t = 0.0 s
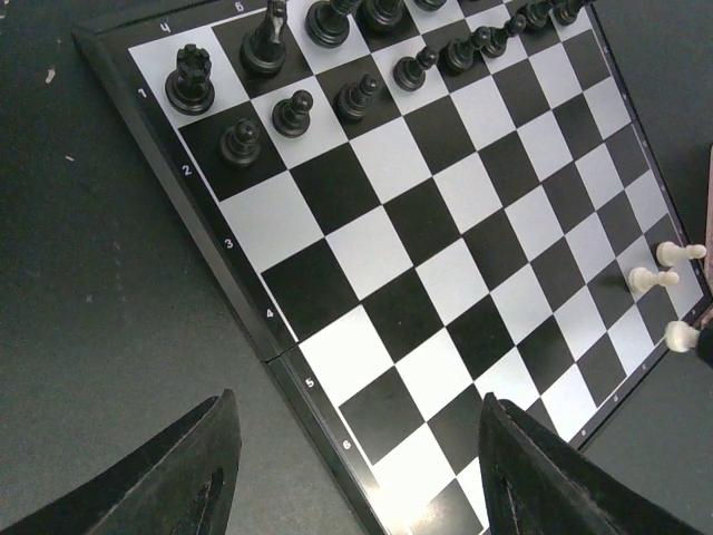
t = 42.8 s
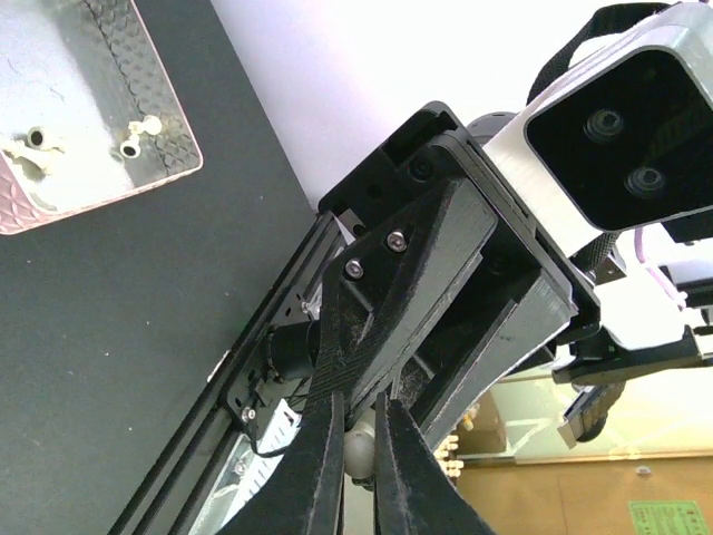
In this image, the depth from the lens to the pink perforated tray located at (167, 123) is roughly 40.0 cm.
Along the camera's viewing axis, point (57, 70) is 33.7 cm out.
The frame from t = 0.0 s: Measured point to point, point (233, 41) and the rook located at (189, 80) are 4.0 cm apart.
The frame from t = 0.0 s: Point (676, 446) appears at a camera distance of 29.5 cm.
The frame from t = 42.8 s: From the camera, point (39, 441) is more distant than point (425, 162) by 13.7 cm.
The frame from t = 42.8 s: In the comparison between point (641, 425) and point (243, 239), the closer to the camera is point (243, 239).
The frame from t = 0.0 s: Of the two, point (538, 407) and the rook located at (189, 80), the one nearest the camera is the rook located at (189, 80).
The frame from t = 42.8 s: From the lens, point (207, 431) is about 40.2 cm away.
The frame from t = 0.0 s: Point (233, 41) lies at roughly 17.5 cm from the camera.
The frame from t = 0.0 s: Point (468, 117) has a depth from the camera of 22.1 cm.
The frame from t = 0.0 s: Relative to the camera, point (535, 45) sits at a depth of 24.5 cm.
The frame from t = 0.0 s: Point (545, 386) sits 23.0 cm from the camera.
